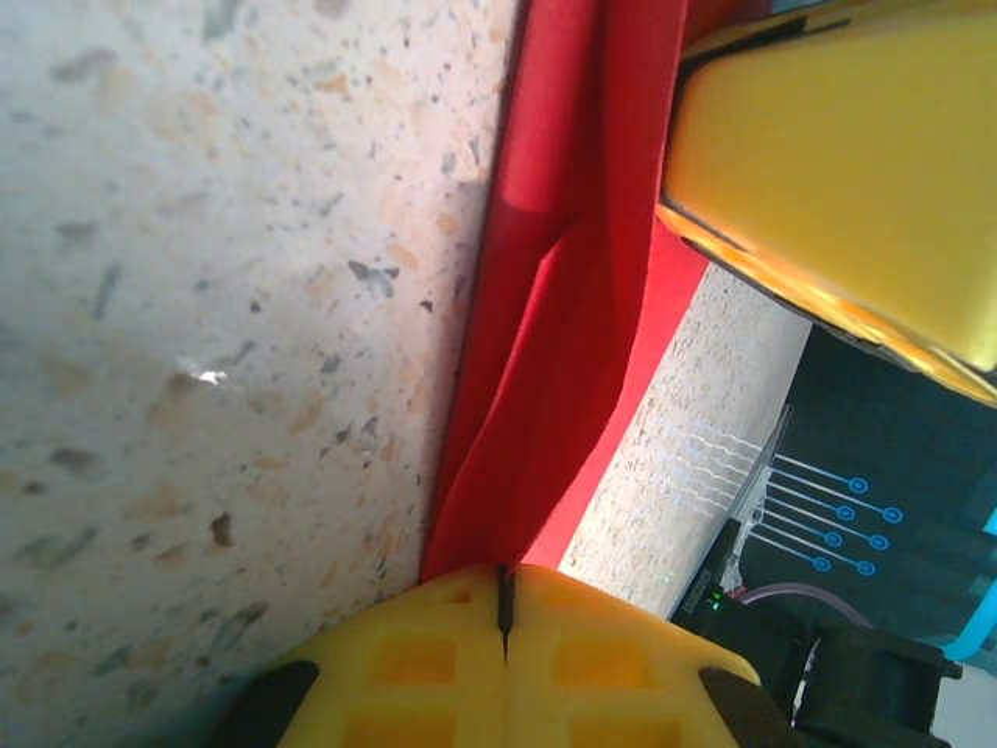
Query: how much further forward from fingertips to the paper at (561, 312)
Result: Around 0.7 cm forward.
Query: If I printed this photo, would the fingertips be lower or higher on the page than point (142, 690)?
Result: In the photo, the fingertips appear higher than point (142, 690).
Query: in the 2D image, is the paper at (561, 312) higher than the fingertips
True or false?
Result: True.
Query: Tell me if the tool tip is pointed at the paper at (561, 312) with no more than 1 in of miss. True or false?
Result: False.
